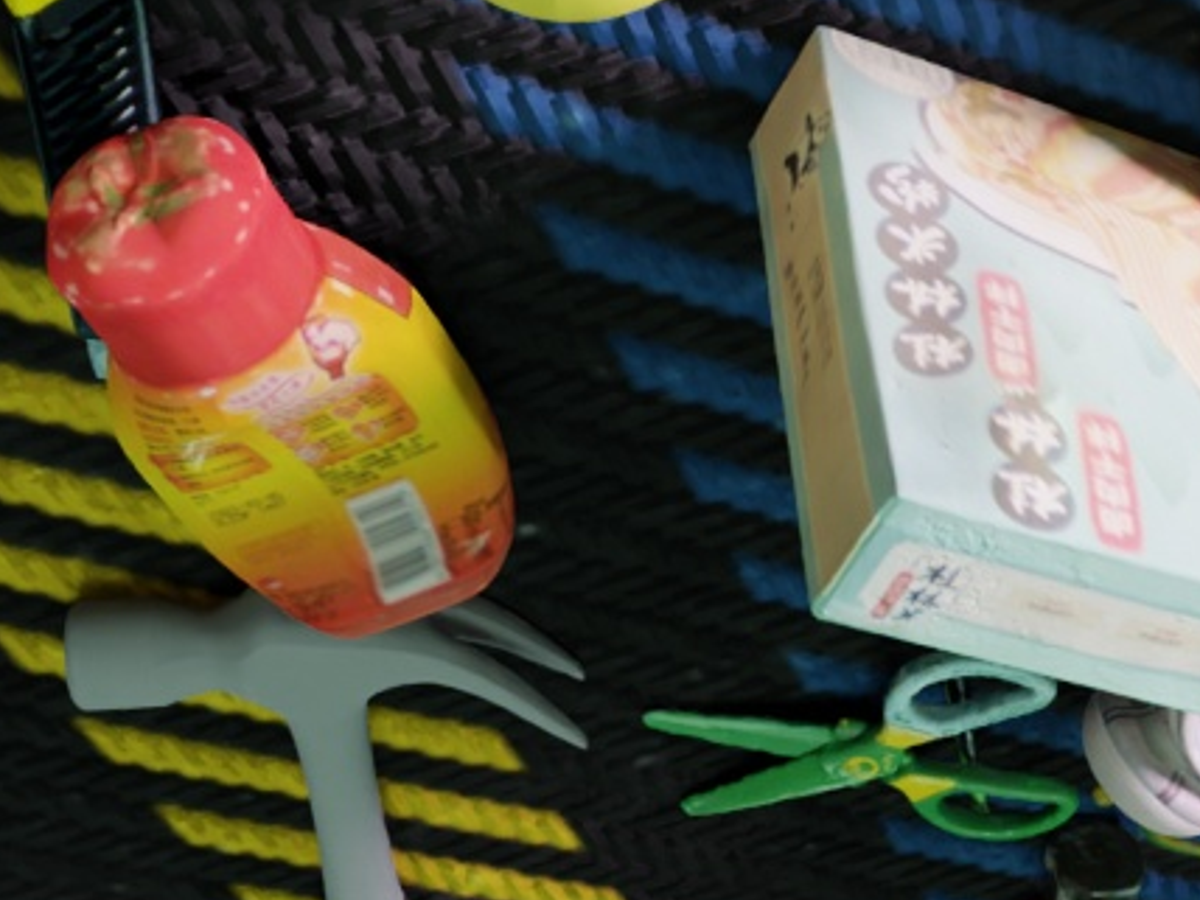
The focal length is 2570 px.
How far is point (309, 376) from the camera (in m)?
0.538
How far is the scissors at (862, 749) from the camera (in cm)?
71.0
